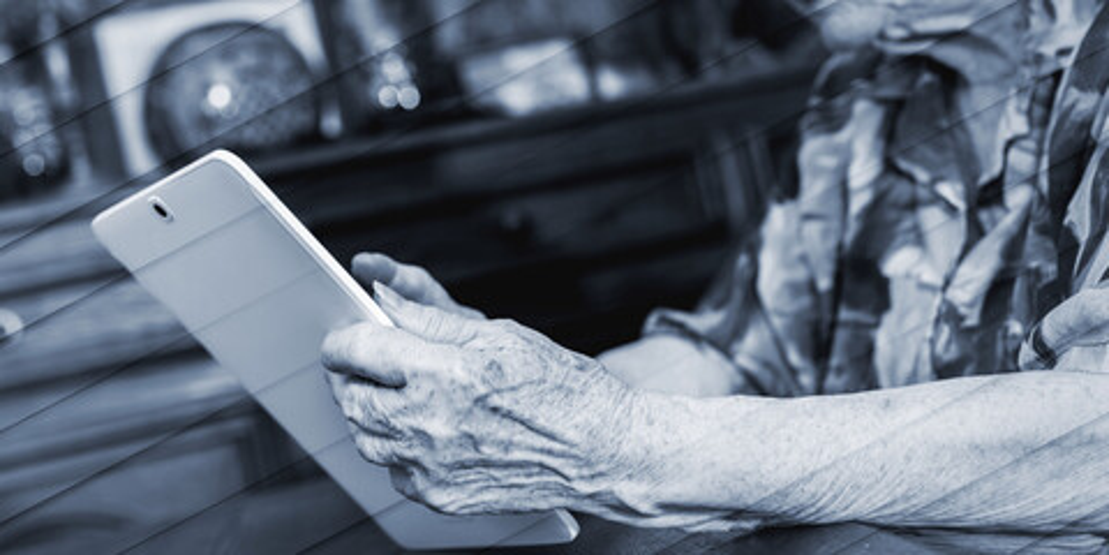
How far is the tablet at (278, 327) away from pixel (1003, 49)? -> About 48.4 centimetres
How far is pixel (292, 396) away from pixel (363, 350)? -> About 11.8 centimetres
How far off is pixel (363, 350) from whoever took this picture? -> About 90.1 centimetres
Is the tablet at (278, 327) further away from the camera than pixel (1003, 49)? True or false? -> False
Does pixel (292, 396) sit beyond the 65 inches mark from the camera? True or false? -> False
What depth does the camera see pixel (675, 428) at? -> About 90.7 centimetres
